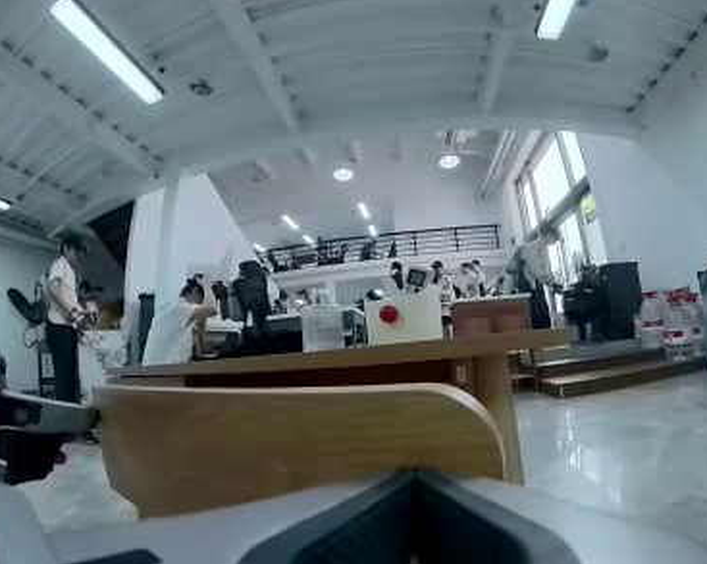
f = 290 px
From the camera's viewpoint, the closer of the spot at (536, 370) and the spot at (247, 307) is the spot at (536, 370).
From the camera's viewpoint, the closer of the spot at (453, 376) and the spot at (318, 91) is the spot at (453, 376).
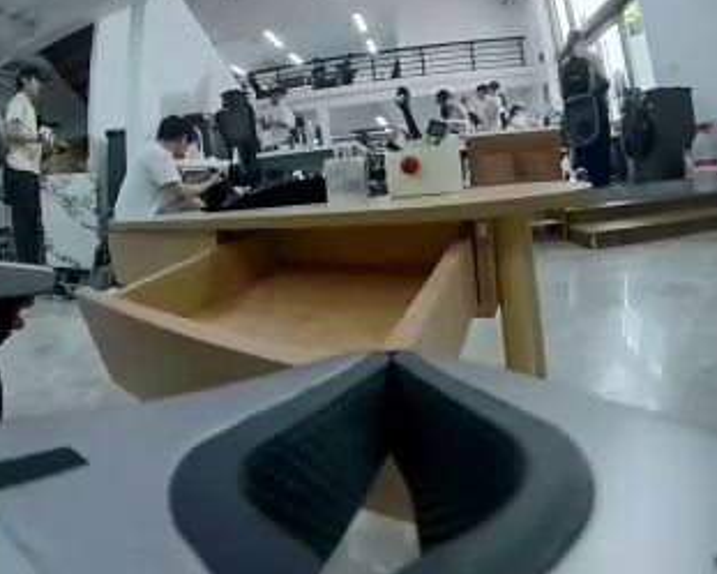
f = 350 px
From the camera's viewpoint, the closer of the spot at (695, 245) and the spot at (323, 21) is the spot at (695, 245).
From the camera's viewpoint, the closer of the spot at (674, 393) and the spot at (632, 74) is the spot at (674, 393).
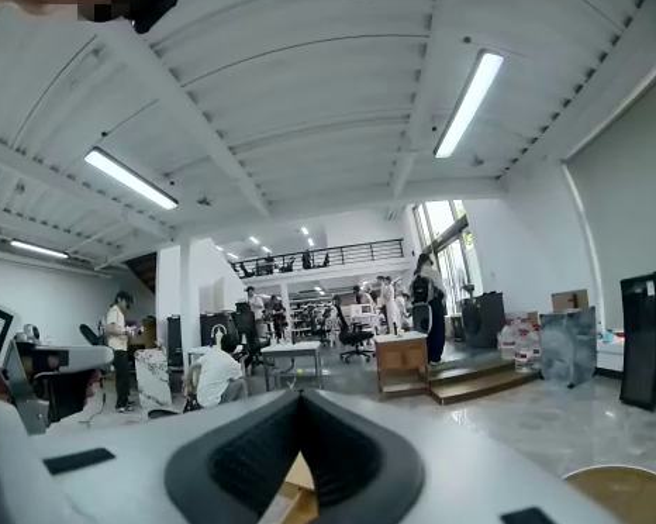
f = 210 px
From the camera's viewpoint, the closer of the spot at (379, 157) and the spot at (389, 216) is the spot at (379, 157).
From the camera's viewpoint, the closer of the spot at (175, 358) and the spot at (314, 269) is the spot at (175, 358).
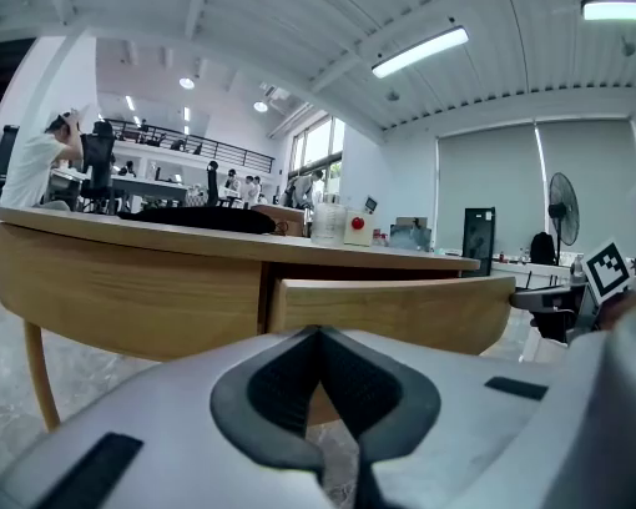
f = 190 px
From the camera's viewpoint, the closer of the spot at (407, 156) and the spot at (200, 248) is the spot at (200, 248).
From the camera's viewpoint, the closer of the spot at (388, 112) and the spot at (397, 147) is the spot at (388, 112).
